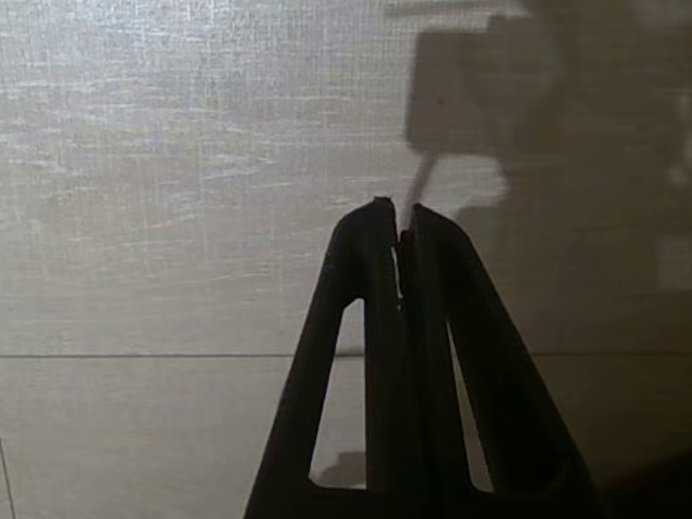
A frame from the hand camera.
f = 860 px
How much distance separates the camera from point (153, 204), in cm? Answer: Roughly 44.3 cm from the viewpoint.
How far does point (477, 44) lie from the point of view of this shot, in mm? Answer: About 418 mm.
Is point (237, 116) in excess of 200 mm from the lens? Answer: Yes.
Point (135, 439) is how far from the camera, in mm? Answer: I'd say 496 mm.
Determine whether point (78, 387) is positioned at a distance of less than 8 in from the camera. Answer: No.
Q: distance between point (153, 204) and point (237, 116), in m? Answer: Around 0.065 m.
